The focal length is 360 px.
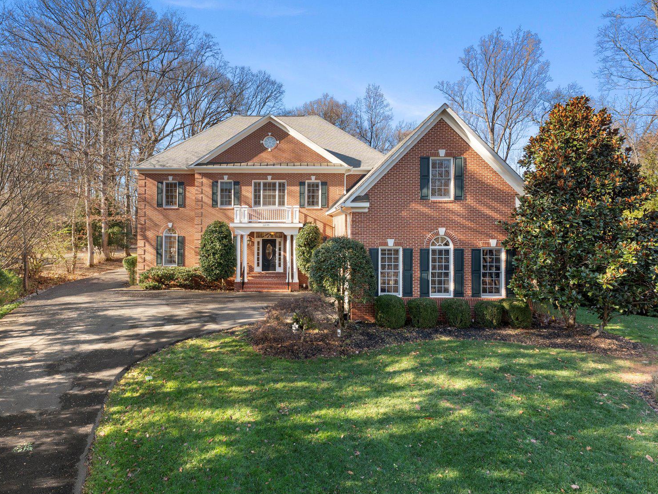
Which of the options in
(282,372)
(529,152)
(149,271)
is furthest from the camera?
(149,271)

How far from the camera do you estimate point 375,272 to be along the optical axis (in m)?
12.8

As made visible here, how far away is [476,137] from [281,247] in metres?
12.1

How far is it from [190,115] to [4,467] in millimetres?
36358

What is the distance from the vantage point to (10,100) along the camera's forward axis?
14.1 meters

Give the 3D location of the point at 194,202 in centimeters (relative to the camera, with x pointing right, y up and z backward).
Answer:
(-808, 265, -2047)

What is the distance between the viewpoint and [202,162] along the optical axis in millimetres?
19579

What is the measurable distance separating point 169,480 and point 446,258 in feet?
36.1

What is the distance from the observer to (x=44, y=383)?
23.2ft

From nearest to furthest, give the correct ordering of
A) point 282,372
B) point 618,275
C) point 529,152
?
point 282,372 → point 618,275 → point 529,152

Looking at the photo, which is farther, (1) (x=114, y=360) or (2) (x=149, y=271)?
(2) (x=149, y=271)

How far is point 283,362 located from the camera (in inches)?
343

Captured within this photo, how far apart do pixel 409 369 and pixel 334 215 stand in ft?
31.1

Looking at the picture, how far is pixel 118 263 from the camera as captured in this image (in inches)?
1139

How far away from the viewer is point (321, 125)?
2549cm

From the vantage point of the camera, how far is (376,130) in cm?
4273

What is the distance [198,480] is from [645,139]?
30611mm

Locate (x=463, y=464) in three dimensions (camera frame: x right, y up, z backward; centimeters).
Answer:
(187, -308, -530)

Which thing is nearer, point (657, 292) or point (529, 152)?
point (657, 292)

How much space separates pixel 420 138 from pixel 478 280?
5.39 meters

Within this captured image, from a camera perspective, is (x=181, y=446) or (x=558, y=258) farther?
(x=558, y=258)

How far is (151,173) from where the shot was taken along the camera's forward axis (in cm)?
2006

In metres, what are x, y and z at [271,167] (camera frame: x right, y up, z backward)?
(-3.34, 4.50, -19.98)
